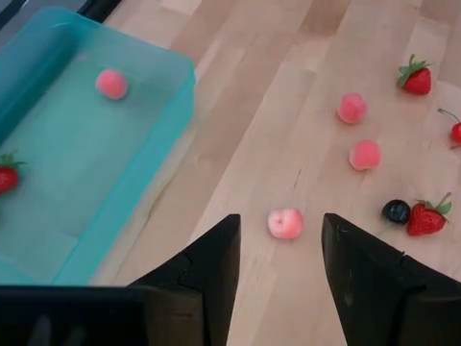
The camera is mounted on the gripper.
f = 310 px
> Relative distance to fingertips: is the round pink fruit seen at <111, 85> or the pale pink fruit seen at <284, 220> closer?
The pale pink fruit
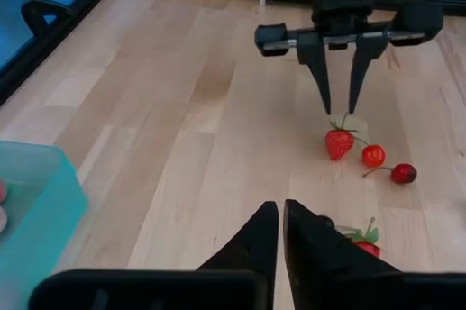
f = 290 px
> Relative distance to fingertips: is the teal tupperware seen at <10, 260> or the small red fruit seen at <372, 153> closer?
The teal tupperware
